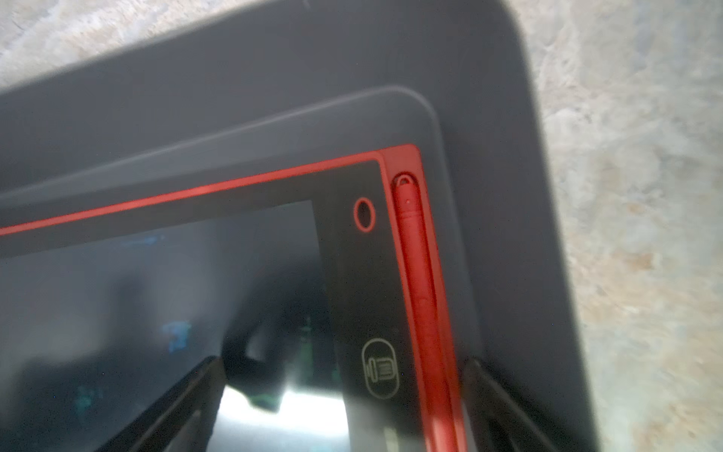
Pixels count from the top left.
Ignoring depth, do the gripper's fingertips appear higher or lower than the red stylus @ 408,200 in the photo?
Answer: The gripper's fingertips are lower in the photo.
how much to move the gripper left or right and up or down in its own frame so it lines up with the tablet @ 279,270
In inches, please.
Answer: The alignment correction needed for the tablet @ 279,270 in the gripper frame is 1.0 in to the left and 1.3 in up.
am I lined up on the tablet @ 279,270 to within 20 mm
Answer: no
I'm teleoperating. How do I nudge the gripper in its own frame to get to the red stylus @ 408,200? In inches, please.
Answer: Go 0.9 in to the right, 2.1 in up and 1.0 in forward.
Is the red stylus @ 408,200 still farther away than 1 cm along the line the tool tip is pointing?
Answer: yes
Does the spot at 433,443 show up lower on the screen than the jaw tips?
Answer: Yes.
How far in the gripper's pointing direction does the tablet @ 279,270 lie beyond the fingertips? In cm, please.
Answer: Around 1.3 cm forward.
